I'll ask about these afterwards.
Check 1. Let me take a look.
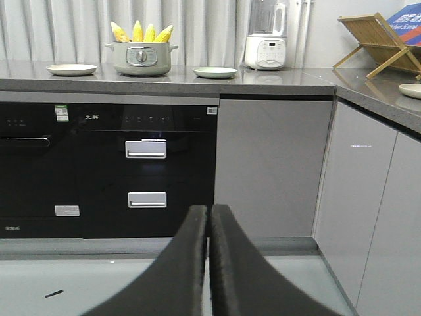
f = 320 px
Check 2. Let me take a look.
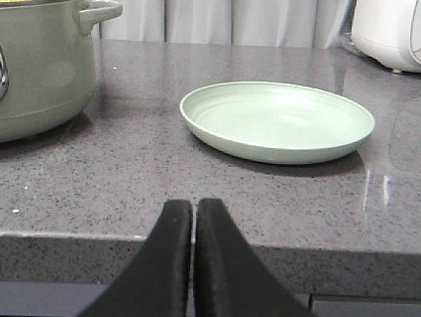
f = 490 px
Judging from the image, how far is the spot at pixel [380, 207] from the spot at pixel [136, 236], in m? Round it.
0.2 meters

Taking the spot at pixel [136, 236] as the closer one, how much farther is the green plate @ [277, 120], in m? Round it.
0.2 meters

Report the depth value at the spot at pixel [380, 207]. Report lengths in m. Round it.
0.4 meters

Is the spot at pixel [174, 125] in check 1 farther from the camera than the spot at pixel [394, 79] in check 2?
Yes

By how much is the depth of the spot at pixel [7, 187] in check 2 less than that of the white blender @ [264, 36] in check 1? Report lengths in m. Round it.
1.2 meters

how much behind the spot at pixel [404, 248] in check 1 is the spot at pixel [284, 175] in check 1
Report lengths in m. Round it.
0.6 meters

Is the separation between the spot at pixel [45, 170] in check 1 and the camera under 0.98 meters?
No

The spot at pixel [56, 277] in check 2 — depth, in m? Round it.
0.4 meters

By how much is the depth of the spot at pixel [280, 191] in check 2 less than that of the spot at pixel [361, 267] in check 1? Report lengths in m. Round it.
0.7 meters

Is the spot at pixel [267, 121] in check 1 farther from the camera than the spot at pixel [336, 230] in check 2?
Yes

